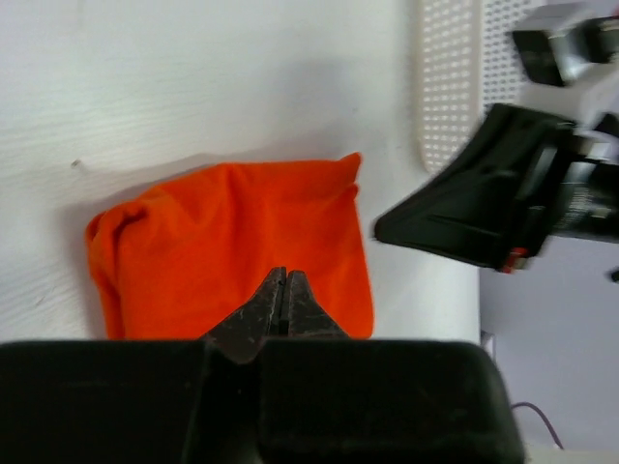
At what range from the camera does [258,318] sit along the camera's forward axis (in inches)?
3.72

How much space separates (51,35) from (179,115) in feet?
0.255

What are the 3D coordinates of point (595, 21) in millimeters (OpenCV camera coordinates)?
(161, -118, 207)

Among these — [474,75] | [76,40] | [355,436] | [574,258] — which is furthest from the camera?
[574,258]

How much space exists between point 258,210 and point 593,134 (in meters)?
0.212

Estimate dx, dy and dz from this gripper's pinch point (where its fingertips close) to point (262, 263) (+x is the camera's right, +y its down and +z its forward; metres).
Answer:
(-0.023, 0.003, 0.127)

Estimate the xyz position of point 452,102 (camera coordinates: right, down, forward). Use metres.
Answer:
(0.170, -0.150, 0.427)

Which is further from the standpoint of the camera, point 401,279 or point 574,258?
point 574,258

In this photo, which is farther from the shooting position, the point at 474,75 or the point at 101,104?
the point at 474,75

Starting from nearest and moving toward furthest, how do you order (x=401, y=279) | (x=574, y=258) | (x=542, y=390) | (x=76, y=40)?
(x=76, y=40)
(x=401, y=279)
(x=574, y=258)
(x=542, y=390)

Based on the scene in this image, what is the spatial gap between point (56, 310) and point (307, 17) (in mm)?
291

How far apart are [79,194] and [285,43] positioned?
199mm

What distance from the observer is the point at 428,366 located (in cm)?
3.3

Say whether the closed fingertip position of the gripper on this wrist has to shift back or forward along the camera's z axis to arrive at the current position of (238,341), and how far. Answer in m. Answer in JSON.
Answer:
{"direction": "back", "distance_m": 0.070}

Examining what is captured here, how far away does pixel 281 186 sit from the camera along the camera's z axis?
0.296 meters

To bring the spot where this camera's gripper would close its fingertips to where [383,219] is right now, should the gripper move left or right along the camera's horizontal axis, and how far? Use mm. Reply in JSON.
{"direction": "right", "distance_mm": 59}

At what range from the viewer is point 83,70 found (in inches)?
8.14

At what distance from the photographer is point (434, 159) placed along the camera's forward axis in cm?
47.2

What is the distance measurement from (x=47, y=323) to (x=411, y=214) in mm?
225

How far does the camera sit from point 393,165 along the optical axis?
451 millimetres

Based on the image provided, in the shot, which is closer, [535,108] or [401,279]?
[535,108]

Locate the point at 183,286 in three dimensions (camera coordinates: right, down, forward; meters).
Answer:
(-0.074, 0.032, 0.238)

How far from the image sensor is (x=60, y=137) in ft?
0.665

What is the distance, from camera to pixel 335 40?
35.2cm

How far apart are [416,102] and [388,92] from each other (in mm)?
66

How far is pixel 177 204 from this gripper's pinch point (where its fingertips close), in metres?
0.113

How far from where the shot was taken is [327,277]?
33.5cm
